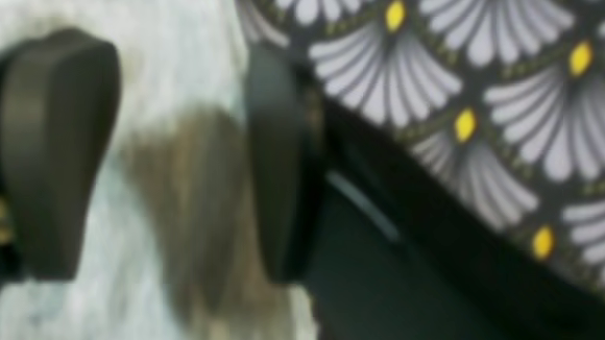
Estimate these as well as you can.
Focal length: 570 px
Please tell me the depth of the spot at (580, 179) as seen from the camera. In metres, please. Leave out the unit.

0.139

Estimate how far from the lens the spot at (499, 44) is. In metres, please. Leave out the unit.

0.139

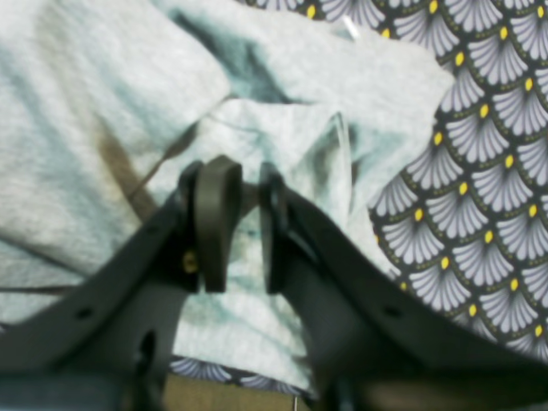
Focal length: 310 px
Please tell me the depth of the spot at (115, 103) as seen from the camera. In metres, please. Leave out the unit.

0.125

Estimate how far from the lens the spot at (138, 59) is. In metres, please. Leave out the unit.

0.128

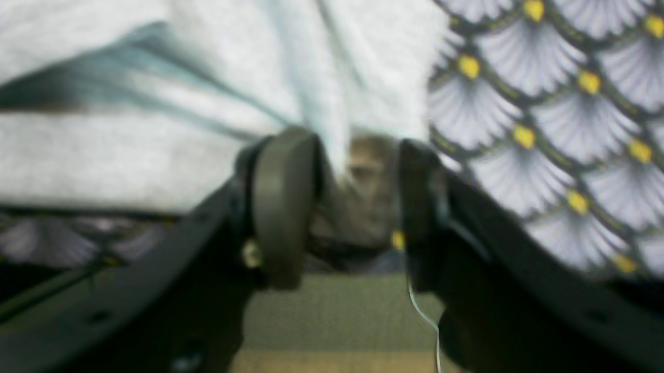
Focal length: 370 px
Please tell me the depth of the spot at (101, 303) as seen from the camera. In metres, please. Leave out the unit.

0.062

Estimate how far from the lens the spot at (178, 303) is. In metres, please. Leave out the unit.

0.066

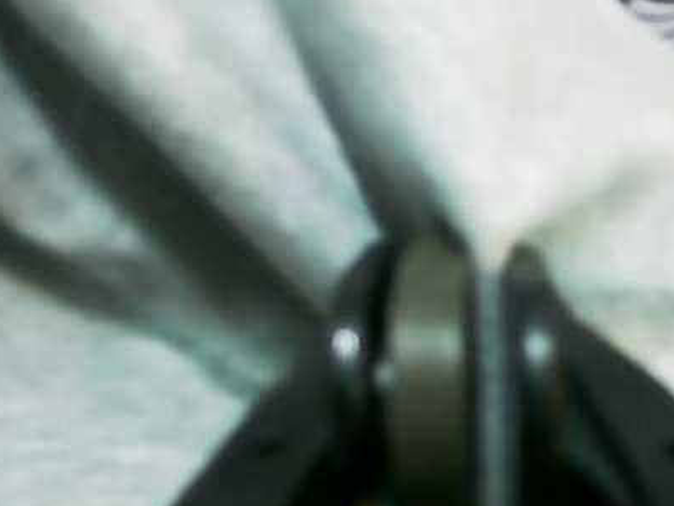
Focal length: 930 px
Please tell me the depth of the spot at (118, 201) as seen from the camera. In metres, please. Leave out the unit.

0.148

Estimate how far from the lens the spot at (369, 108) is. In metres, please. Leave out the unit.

0.127

